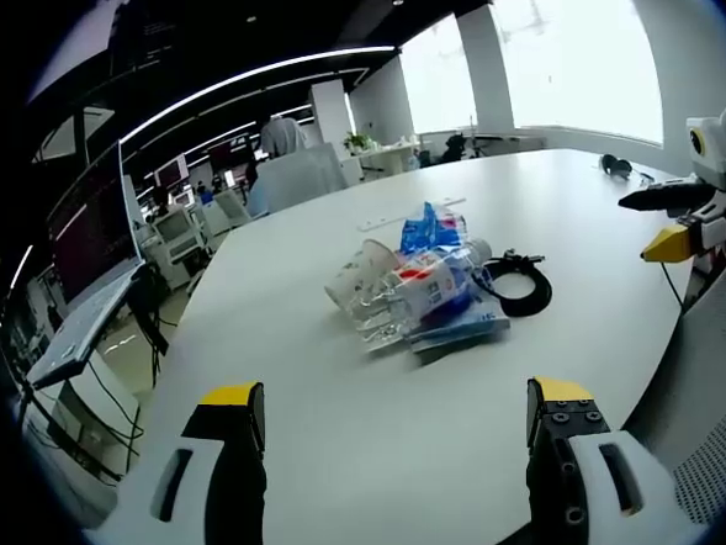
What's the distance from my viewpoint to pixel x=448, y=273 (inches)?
10.2 inches
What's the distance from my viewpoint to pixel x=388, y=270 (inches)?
12.1 inches
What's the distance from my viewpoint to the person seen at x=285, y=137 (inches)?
93.7 inches
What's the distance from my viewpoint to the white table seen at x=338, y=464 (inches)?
6.5 inches
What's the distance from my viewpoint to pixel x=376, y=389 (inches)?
8.9 inches
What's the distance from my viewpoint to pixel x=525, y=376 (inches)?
7.3 inches
